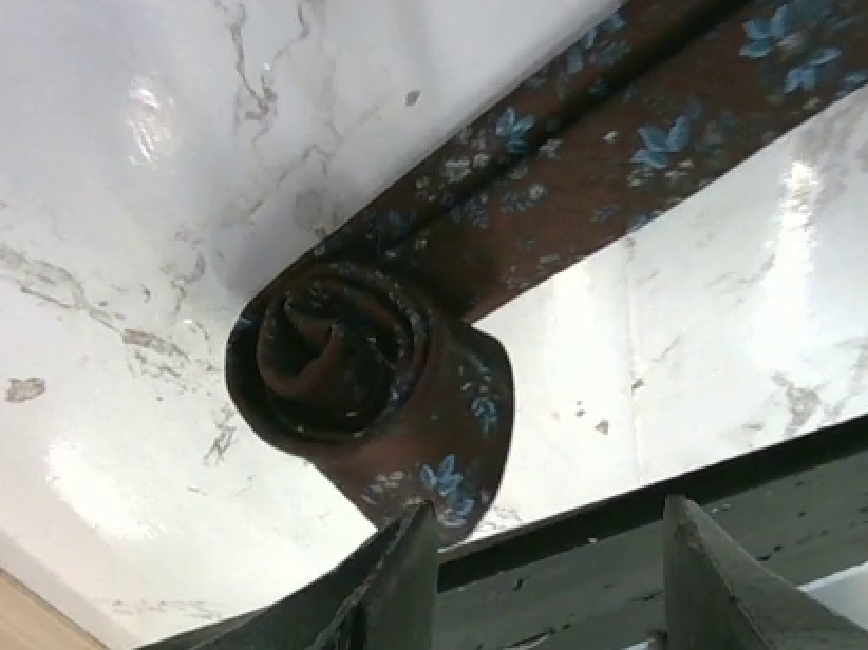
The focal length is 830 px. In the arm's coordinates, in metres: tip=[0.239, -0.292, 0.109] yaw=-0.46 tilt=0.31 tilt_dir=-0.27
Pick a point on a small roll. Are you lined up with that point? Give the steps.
Small roll: pixel (366, 383)
Going straight down, the gripper lands at: (441, 232)
Offset right in the image ≈ -0.026 m
Offset up in the image ≈ -0.008 m
Image right, in the arm's axes = (cos(yaw), sin(yaw)) = (cos(-0.46), sin(-0.46)) = (0.896, -0.444)
Image up, in the arm's axes = (-sin(yaw), cos(yaw)) = (0.444, 0.896)
Move = offset right · image right + offset up · image up = -0.026 · (0.896, -0.444) + (-0.008) · (0.444, 0.896) = (-0.027, 0.004) m
New position = tip + move = (0.239, -0.292) + (-0.027, 0.004) = (0.212, -0.288) m
Distance to move = √((-0.027)² + 0.004²) = 0.027 m
Lined up (within 0.02 m)? 0.027 ≥ 0.02, so no
